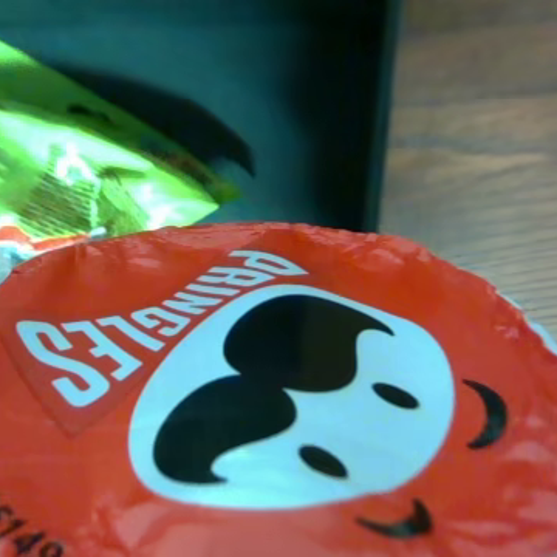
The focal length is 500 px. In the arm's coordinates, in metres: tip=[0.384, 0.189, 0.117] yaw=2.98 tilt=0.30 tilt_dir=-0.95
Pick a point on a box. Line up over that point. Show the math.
Box: at (256, 76)
Where the gripper would land: (300, 294)
Gap right in the image ≈ -0.021 m
Gap up in the image ≈ 0.089 m
Image right, in the arm's axes = (cos(yaw), sin(yaw)) = (cos(2.98), sin(2.98)) = (-0.987, 0.161)
Image up, in the arm's axes = (-sin(yaw), cos(yaw)) = (-0.161, -0.987)
Move = gap right * image right + gap up * image up = -0.021 * (-0.987, 0.161) + 0.089 * (-0.161, -0.987) = (0.006, -0.091) m
Goal = tip + move = (0.384, 0.189) + (0.006, -0.091) = (0.390, 0.098) m
Length of the move = sqrt(0.006^2 + (-0.091)^2) = 0.091 m
Lined up before moving (within 0.02 m)? 0.091 >= 0.02, so no
